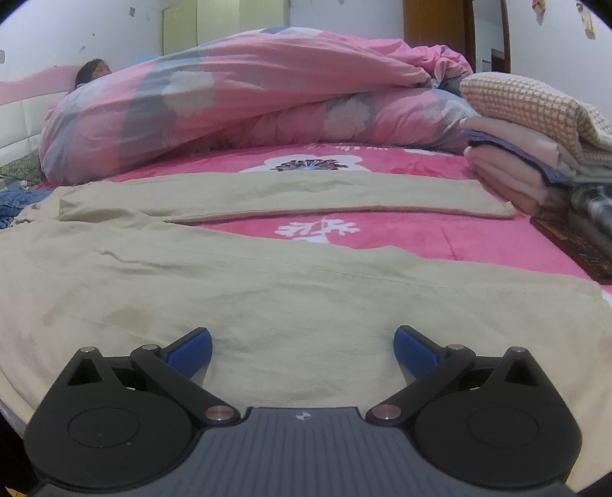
farther from viewpoint pixel x=437, y=279 vs pixel x=398, y=32: pixel x=398, y=32
pixel x=515, y=159 observed depth (millimeters): 345
measured depth of pixel x=105, y=125 (millimeters): 512
Euclidean pixel x=105, y=125–pixel x=437, y=279 (millimeters): 745
depth at pixel x=270, y=417 (millimeters): 56
closest between pixel x=484, y=130 and pixel x=129, y=107: pixel x=484, y=130
